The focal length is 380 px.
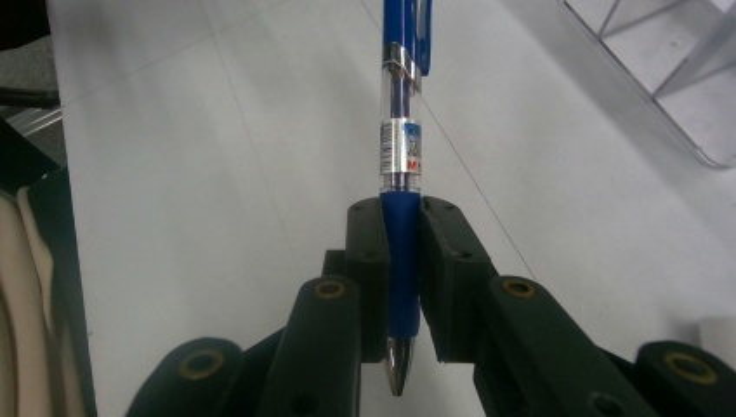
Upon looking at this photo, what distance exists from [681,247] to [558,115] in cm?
7.6

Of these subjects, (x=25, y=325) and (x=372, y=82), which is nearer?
(x=372, y=82)

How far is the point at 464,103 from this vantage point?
0.19m

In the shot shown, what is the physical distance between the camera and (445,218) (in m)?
0.09

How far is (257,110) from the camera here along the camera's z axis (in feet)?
0.69

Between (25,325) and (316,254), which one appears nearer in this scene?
(316,254)

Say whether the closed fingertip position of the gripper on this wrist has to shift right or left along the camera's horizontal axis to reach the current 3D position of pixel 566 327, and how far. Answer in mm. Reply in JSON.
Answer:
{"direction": "right", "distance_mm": 22}

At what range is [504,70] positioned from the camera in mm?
194

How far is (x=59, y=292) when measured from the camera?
0.28 metres

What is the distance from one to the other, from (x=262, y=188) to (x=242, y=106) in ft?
0.18

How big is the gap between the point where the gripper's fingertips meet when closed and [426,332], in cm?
6.8

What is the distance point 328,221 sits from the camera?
0.598ft

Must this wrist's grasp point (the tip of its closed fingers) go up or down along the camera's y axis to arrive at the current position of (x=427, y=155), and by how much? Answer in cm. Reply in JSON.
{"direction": "up", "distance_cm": 3.2}

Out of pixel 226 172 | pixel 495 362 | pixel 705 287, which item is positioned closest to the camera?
pixel 495 362

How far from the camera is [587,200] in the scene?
0.544 feet

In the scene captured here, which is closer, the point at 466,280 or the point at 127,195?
the point at 466,280

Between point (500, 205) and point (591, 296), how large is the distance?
51 mm

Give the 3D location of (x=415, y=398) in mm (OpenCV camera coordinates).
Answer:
(19, 77, 151)

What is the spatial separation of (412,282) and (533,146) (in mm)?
120

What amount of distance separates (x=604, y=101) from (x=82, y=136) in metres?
0.29

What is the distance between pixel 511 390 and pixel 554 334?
0.037ft

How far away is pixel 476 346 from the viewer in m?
0.07

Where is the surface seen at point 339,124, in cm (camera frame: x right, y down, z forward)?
(-1.5, -4.4, 20.0)

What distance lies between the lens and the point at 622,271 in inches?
6.07

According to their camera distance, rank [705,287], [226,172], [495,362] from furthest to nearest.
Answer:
[226,172], [705,287], [495,362]

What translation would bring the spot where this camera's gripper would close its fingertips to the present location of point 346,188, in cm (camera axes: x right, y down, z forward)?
(-1.9, -1.6, 7.4)

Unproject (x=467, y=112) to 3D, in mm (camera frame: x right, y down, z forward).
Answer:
(51, -48, 190)
